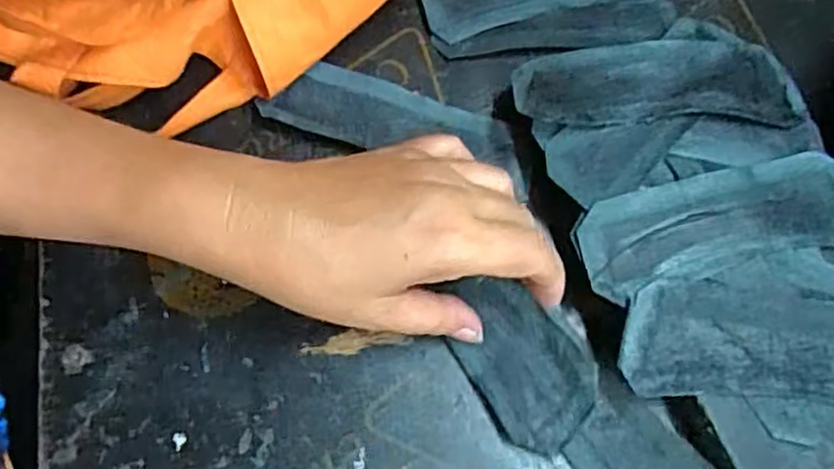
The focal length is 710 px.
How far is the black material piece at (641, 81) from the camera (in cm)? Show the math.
Opposite edges: (511, 88), (797, 90)
Real span: about 15.1 cm
Span in pixels = sqrt((797 - 511)^2 + (90 - 88)^2) = 286 px
Distance = focal length * real span / span in pixels = 710 * 15.1 / 286 = 37.5 cm
